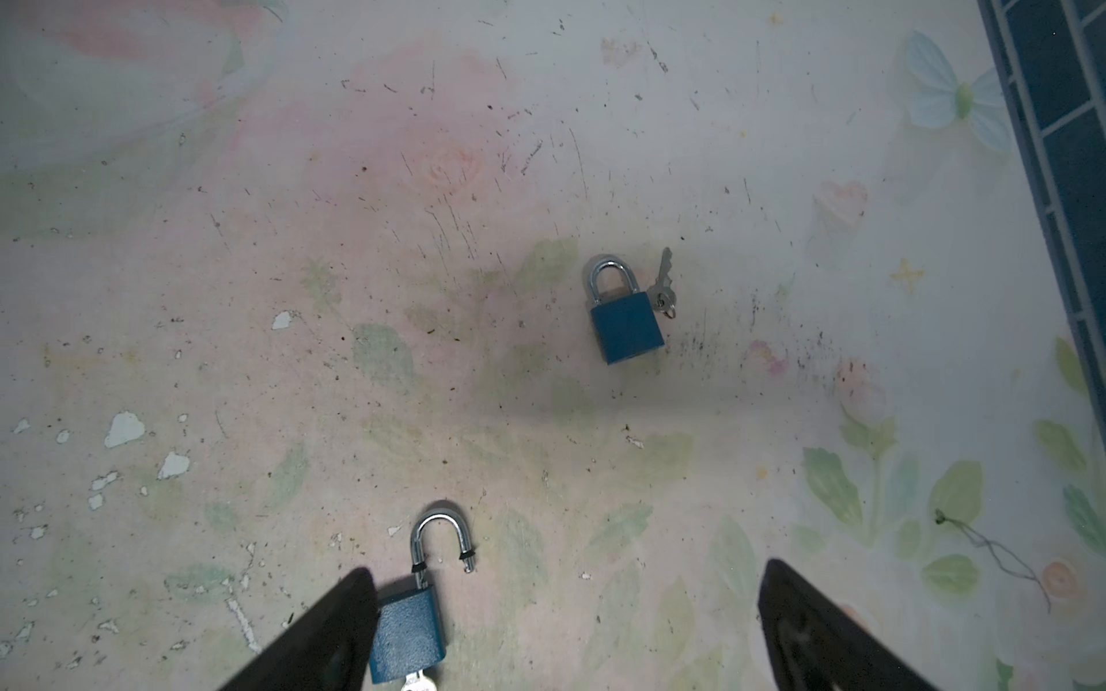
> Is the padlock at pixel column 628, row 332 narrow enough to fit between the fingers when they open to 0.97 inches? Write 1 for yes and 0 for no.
0
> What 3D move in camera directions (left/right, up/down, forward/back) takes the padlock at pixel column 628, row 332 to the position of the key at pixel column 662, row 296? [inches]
Right: 1.0 inches; up: 0.9 inches; forward: 0.6 inches.
